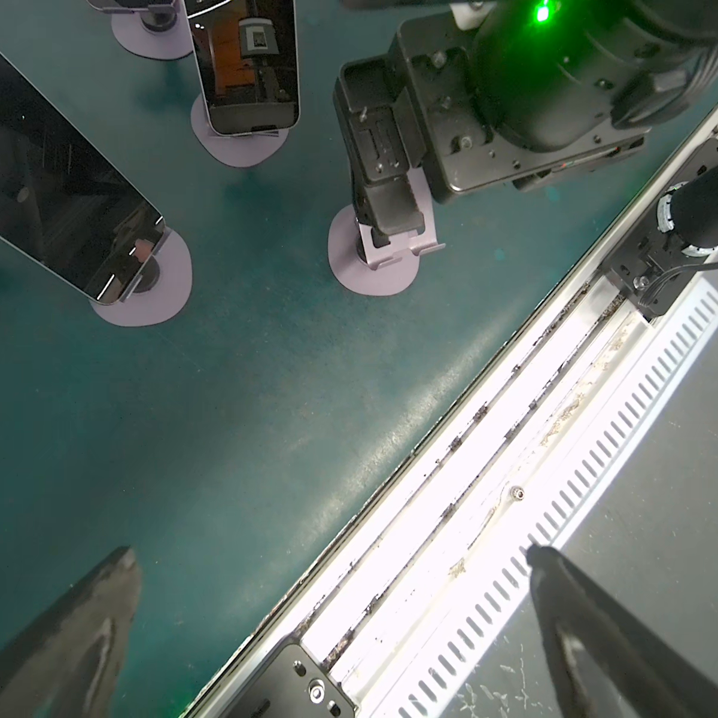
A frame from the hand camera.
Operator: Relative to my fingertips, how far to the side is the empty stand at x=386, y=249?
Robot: 0.043 m to the right.
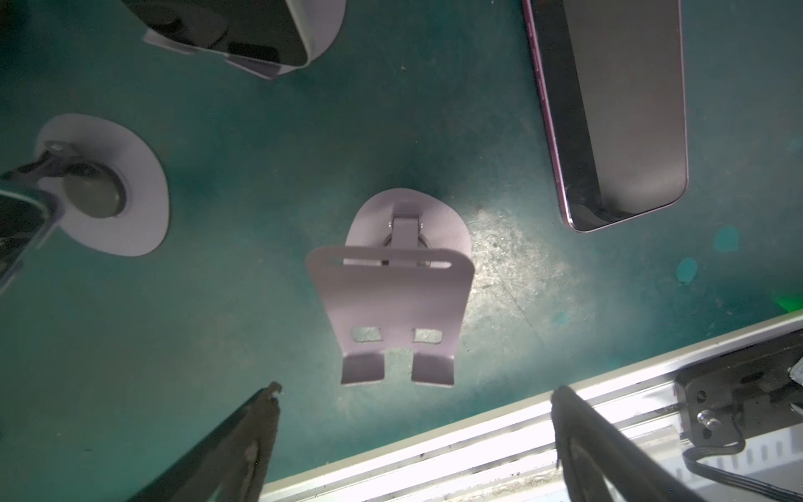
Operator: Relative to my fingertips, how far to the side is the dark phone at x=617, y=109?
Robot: 0.115 m to the right.
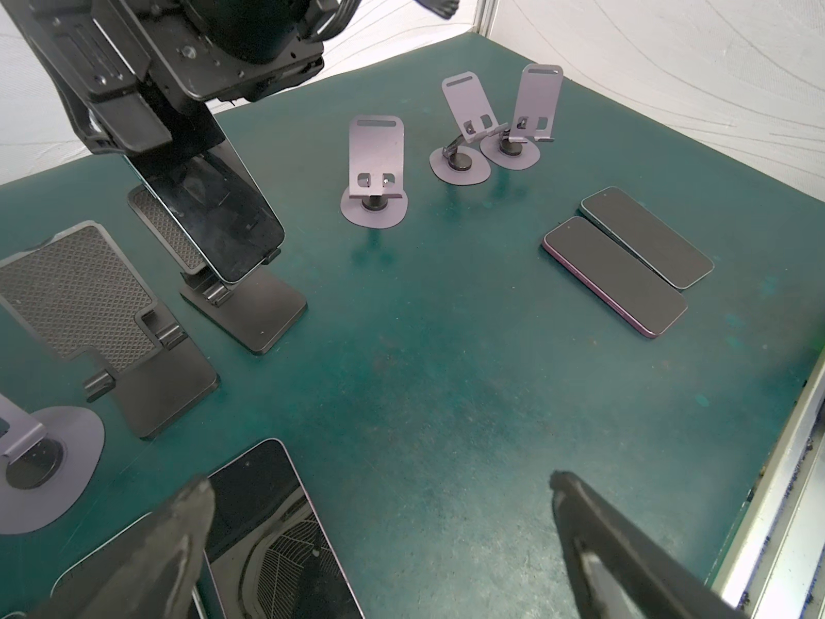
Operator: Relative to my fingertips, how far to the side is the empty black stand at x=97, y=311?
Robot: 0.190 m to the left.
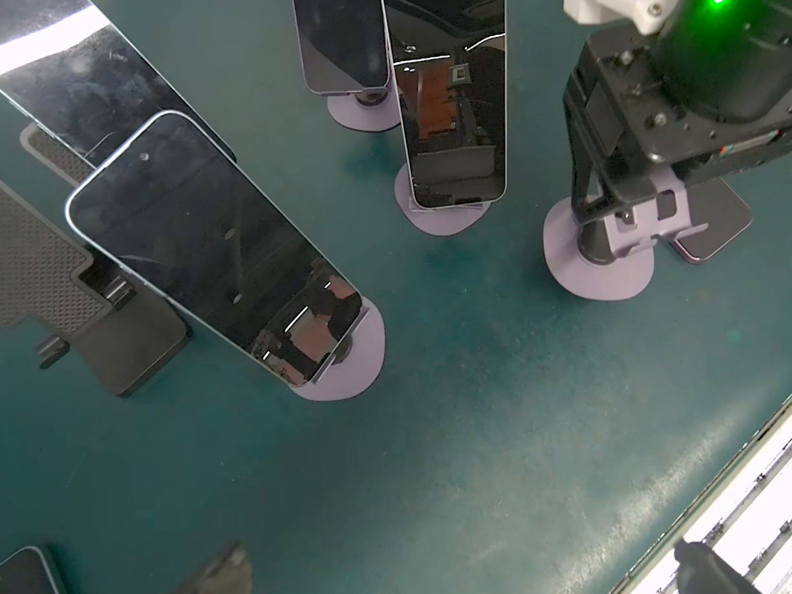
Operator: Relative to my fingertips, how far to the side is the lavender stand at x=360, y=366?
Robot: 0.073 m to the left.
